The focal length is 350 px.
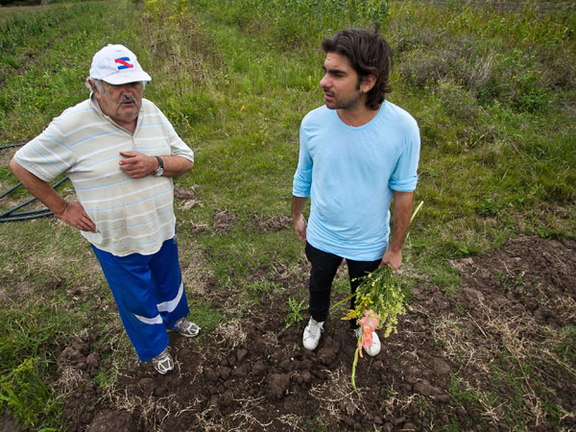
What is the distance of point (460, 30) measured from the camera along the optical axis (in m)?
7.62

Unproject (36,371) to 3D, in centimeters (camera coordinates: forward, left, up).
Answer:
(254, 183, -112)

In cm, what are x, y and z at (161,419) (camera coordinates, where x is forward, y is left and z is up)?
(225, 81, -130)

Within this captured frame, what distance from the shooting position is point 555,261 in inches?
131

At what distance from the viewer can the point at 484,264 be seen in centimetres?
339

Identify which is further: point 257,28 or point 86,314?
point 257,28

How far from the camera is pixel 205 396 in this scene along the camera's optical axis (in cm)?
238

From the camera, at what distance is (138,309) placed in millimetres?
2170

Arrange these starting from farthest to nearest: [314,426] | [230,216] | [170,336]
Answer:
1. [230,216]
2. [170,336]
3. [314,426]

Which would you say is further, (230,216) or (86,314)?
(230,216)

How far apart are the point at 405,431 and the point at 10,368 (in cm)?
281

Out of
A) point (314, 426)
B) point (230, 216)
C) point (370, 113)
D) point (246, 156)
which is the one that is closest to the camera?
point (370, 113)

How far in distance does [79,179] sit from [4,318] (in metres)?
2.00

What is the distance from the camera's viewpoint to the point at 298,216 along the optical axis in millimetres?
2398

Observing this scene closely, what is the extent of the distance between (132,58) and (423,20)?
27.3 feet

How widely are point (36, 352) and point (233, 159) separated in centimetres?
305

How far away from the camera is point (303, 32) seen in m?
8.23

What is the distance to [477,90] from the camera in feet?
19.1

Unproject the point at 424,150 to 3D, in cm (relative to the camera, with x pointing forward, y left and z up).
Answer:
(488, -190, 91)

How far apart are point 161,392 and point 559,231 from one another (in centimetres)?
401

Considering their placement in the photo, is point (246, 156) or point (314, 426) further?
point (246, 156)

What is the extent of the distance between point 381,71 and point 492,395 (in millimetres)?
2193

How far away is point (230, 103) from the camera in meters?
5.99
